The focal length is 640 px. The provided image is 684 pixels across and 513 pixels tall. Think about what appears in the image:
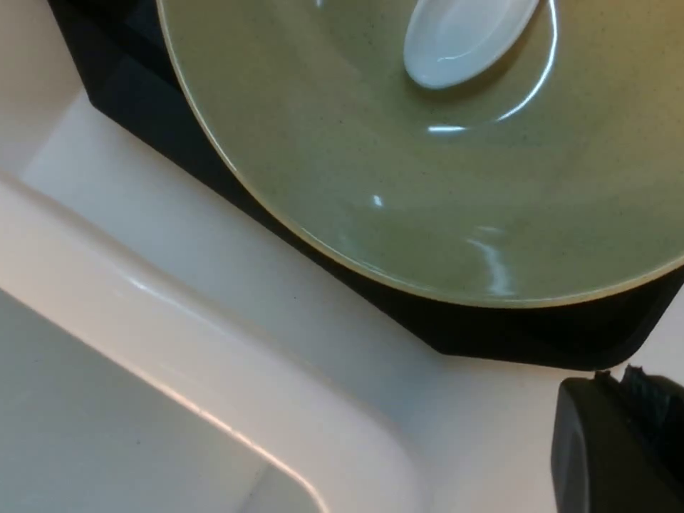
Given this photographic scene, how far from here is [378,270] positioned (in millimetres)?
202

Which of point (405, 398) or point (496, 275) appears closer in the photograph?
point (496, 275)

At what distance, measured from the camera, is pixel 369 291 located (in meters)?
0.272

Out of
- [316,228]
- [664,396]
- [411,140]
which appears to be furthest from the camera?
[411,140]

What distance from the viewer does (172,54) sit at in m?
0.202

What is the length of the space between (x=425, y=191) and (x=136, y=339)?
0.456 ft

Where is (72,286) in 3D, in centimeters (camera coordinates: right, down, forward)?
(-5.9, 0.7, 14.3)

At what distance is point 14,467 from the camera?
0.283m

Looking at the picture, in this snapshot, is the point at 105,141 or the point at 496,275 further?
the point at 105,141

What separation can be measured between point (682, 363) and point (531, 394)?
69 millimetres

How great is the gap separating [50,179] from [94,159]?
2.0 centimetres

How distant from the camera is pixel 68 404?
0.283 metres

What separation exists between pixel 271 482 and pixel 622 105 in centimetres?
21.2

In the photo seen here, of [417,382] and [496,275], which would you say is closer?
[496,275]

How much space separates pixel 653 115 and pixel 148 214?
8.23 inches

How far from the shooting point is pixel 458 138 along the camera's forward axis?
0.888 ft

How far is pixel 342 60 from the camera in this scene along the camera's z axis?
27.0 cm

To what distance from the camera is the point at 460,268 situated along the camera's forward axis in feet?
0.697

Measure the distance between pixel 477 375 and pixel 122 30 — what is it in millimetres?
214

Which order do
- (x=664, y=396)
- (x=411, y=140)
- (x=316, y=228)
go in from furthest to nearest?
(x=411, y=140)
(x=316, y=228)
(x=664, y=396)

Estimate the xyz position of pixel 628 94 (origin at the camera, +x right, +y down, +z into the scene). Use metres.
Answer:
(0.110, -0.063, 0.246)

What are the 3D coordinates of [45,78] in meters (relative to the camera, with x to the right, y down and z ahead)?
(-0.129, -0.078, 0.290)

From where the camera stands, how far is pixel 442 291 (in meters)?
0.199
